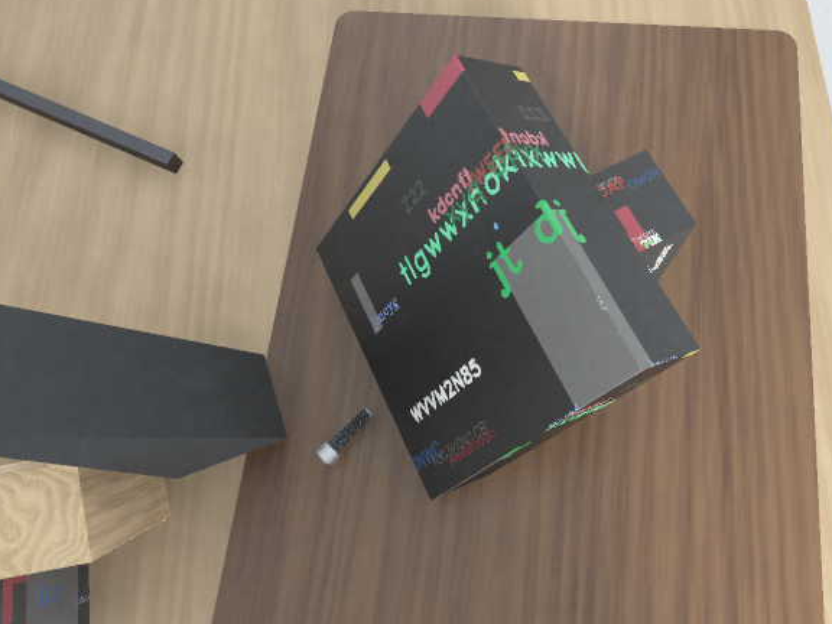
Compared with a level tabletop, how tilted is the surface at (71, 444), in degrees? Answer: 90°
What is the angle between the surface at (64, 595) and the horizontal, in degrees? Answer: 90°
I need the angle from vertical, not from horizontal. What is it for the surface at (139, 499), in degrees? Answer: 0°
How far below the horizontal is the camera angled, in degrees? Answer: 72°
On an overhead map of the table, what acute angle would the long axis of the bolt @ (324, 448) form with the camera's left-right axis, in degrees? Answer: 45°
